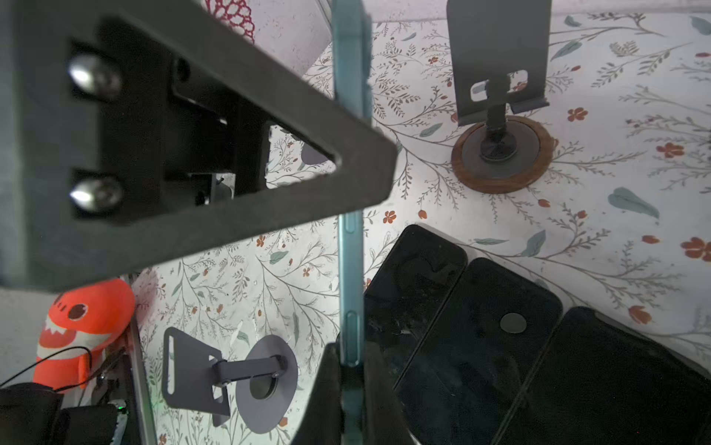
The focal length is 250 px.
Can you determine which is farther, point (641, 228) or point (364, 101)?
point (641, 228)

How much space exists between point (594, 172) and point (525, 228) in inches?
2.94

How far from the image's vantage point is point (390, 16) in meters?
0.518

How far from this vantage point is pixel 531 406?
6.74 inches

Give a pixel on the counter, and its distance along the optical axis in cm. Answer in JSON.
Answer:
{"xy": [577, 173], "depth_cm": 22.8}

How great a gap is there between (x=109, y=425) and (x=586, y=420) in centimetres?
49.9

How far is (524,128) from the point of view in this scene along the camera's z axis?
25.8 centimetres

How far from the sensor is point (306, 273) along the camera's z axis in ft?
1.041

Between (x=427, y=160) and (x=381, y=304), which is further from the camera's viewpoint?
(x=427, y=160)

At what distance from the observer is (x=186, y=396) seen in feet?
0.595

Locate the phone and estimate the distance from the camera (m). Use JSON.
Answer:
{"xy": [352, 270], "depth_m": 0.072}

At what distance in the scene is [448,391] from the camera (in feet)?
0.645

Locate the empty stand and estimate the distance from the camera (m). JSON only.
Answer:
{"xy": [500, 50], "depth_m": 0.195}

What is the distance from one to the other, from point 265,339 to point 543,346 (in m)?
0.279

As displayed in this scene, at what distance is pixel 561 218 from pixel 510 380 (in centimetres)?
13.6

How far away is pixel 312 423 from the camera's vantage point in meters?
0.060

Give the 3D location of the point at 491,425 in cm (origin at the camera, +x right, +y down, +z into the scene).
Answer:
(9.8, 14.0, 17.7)

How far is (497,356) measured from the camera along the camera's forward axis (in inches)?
7.54

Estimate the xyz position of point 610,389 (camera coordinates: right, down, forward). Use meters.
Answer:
(0.164, 0.104, 0.158)

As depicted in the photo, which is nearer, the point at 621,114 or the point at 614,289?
the point at 614,289
